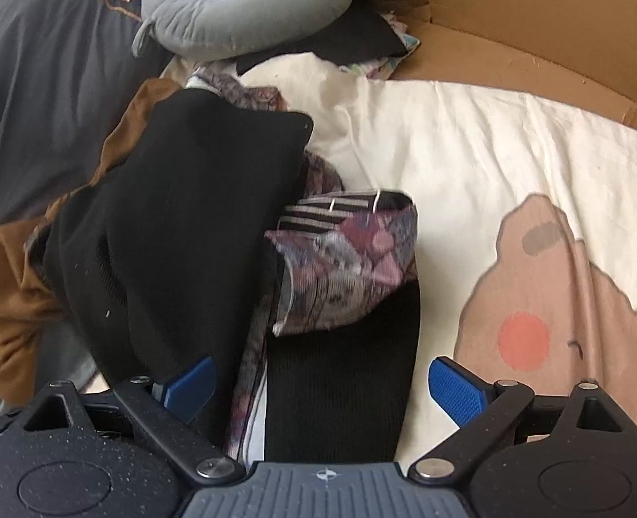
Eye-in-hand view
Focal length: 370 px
How much distance separates the camera from the cream bed sheet near 482,132? around 11.6in
Give the depth of the point at 545,228 relative to the camera. around 9.4in
which is deeper the grey neck pillow near 231,7 or the floral patterned garment near 347,252 the grey neck pillow
distance camera the point at 387,3 around 18.3in
Is the point at 469,283 in excess of 21in from the lens? Write 1 for yes and 0 for no. 0
